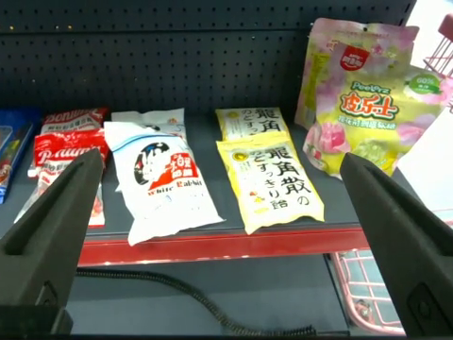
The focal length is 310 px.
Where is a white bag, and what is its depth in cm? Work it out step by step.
Position in the image: (166, 194)
Edges: (120, 183), (194, 163)
Apparent size = sqrt((194 - 120)^2 + (183 - 163)^2) = 77 px
Real size: about 10.0 cm
Depth = focal length * real size / apparent size = 310 * 10.0 / 77 = 40.3 cm
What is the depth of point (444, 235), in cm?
8.5
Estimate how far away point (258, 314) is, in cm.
62.2
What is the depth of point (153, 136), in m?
0.42
